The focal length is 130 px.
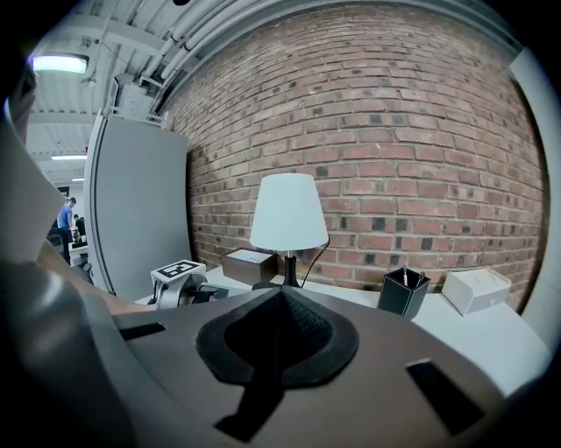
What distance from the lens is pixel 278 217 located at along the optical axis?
0.286 meters

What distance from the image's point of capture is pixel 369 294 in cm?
36.1

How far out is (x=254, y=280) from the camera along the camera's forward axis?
1.454 ft

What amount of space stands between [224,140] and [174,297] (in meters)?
0.737

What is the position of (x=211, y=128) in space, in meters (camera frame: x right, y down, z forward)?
(-0.421, -0.567, 0.644)

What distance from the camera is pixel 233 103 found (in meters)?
0.557

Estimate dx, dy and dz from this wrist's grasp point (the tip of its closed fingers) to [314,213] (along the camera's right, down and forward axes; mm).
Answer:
(82, -72, 193)

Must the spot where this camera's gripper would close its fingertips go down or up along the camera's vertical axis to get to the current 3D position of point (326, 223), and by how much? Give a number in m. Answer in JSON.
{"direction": "up", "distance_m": 0.049}

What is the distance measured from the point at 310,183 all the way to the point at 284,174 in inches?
2.68

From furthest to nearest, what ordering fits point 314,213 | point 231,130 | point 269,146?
1. point 231,130
2. point 269,146
3. point 314,213

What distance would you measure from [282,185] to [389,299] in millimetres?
382

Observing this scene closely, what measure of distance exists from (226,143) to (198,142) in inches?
12.16

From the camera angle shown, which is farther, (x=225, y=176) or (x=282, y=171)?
(x=225, y=176)

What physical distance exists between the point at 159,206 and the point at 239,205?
459 millimetres

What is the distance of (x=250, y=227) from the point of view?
0.586m

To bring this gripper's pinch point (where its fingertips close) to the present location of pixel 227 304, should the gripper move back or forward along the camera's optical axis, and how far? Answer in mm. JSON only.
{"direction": "back", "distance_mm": 32}

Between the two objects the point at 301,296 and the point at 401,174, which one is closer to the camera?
the point at 301,296

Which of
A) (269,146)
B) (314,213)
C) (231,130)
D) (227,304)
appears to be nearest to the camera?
(227,304)

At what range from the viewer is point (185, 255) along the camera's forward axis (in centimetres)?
70.7

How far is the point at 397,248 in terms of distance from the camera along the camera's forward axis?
1.131ft

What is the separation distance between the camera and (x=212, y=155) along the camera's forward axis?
65.4 cm

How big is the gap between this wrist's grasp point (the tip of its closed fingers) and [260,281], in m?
0.365

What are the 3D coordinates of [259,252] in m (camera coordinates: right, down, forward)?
(-0.100, 0.133, 0.567)

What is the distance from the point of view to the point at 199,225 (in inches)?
30.43

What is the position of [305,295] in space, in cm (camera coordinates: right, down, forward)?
(1.8, 5.5, 9.2)

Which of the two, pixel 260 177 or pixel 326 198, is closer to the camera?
pixel 326 198

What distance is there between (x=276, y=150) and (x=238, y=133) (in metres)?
0.251
